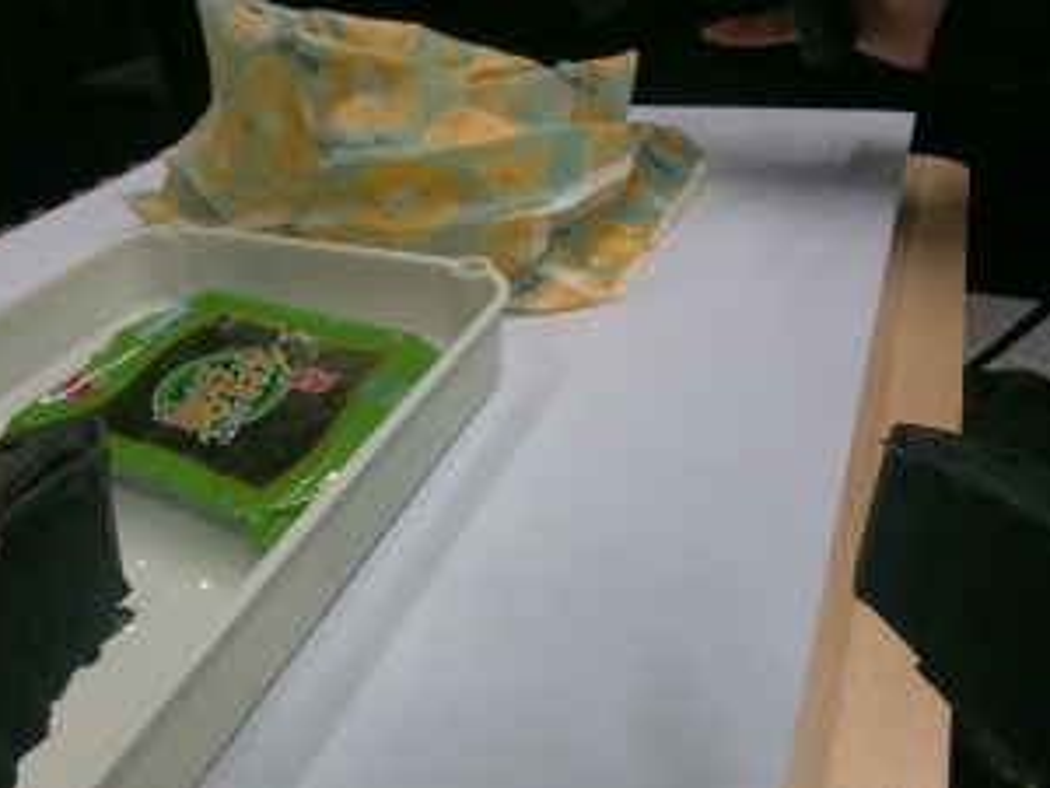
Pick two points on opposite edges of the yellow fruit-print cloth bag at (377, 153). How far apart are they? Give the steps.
Physical size ~ 25.3 cm
Opposite edges: (193, 128), (686, 197)
Size in pixels = sqrt((686 - 193)**2 + (197 - 128)**2) = 498 px
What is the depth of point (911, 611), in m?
0.081
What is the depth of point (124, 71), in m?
1.565
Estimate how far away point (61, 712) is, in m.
0.204
